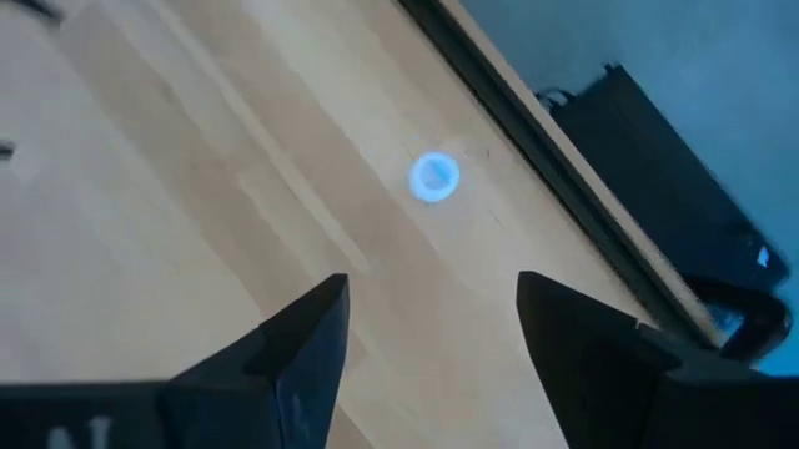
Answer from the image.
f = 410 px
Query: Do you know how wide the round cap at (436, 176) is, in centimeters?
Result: 3.2 cm.
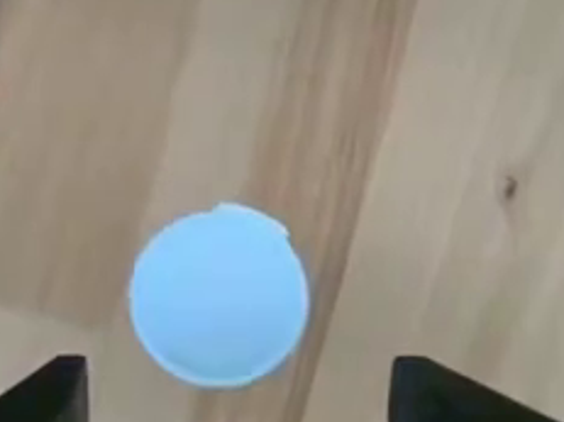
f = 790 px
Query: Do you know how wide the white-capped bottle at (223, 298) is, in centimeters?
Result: 2.6 cm.
